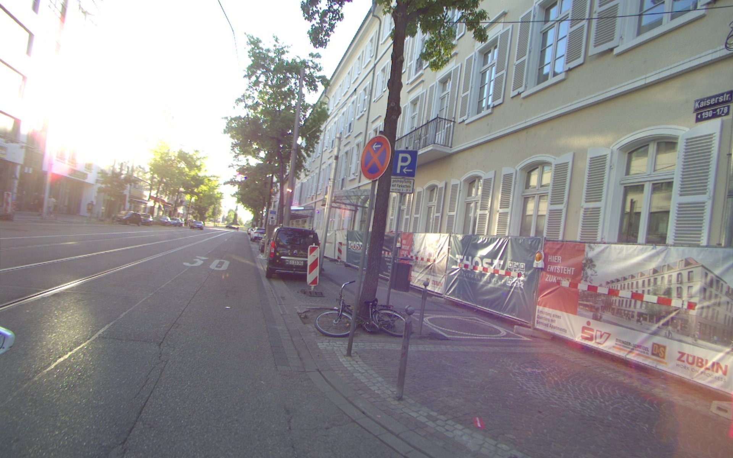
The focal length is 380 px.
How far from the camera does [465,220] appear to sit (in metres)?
12.2

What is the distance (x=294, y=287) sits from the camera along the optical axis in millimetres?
11654

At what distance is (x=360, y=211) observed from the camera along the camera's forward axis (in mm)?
23148

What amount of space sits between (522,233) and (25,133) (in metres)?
35.7

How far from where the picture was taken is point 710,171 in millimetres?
5653

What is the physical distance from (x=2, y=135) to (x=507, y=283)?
1395 inches

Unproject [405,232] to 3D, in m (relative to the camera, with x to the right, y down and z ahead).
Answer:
(1.57, -0.28, 15.87)

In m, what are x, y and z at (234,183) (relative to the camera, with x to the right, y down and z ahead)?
(-20.23, -8.07, 56.86)

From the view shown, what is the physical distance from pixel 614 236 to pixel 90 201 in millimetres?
50490

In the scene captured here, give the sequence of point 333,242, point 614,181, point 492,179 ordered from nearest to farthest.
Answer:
1. point 614,181
2. point 492,179
3. point 333,242

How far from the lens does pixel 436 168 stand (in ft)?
46.1

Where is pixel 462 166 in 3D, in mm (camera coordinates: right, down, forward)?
(3090, -2300, 12338)

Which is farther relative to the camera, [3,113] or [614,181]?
[3,113]

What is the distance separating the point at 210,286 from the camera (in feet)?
32.3

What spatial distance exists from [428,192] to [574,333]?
870cm

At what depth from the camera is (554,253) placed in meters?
7.57

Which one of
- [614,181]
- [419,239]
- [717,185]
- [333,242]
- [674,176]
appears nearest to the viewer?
[717,185]

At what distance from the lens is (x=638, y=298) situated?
585 cm

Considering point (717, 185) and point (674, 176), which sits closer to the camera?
point (717, 185)

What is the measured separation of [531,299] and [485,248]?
6.32 feet

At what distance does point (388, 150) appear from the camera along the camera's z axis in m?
4.87

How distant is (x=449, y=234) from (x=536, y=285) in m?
4.85

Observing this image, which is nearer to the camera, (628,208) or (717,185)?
(717,185)
